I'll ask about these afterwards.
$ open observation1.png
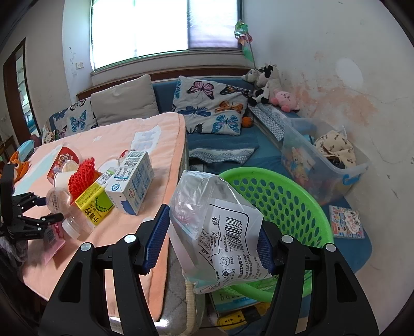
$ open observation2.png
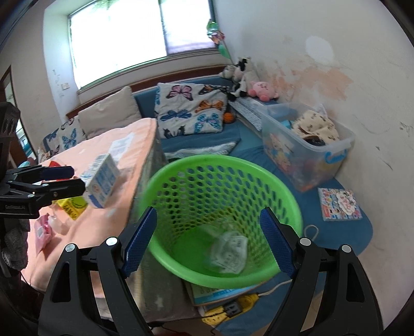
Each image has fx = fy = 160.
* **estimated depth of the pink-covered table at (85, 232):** 22 cm
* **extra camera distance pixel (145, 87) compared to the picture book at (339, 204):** 92 cm
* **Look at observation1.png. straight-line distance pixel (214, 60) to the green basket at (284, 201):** 194 cm
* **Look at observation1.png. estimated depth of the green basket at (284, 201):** 34 cm
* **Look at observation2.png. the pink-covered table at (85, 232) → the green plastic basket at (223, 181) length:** 33 cm
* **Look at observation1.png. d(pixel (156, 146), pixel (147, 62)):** 177 cm
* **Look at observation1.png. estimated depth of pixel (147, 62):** 156 cm
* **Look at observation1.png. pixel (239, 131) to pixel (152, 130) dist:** 73 cm
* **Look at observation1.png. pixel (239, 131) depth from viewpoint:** 111 cm
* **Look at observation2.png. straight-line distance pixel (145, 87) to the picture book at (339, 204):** 180 cm
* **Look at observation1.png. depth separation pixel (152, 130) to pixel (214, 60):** 115 cm
